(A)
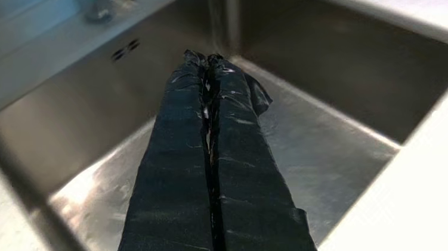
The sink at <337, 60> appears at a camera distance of 64.2 centimetres.
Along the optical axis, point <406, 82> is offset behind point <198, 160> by 49.0 centimetres.
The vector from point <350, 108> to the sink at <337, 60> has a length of 9.0 centimetres.
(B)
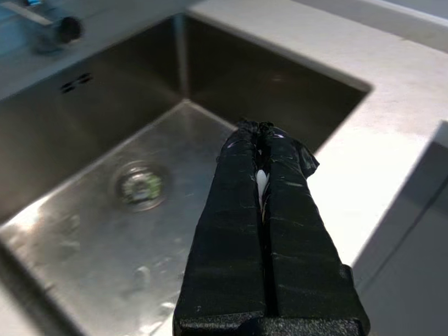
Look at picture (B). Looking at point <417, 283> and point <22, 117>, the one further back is point <417, 283>.
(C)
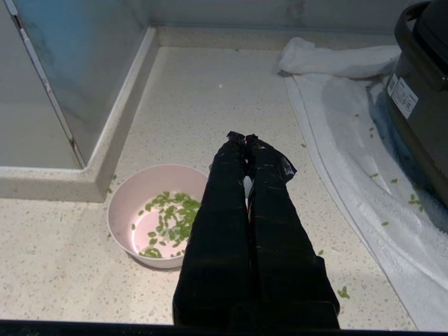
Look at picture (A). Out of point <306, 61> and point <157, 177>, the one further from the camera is point <306, 61>.
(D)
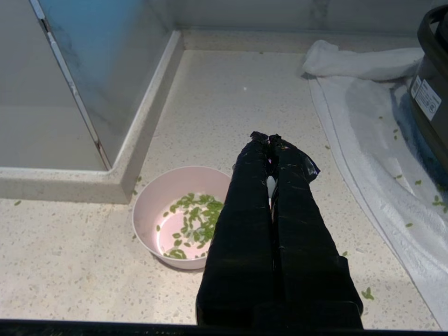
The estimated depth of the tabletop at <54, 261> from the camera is 32.8 centimetres.
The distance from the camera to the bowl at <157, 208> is 35.4 centimetres.
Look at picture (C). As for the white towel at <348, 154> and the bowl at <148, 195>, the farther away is the white towel.
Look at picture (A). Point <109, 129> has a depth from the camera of 64.7 centimetres.
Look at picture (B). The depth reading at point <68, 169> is 64.5 centimetres.
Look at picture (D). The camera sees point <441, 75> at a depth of 32.8 centimetres.
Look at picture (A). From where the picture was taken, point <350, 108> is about 68.2 centimetres away.
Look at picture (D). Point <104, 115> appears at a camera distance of 33.6 centimetres.
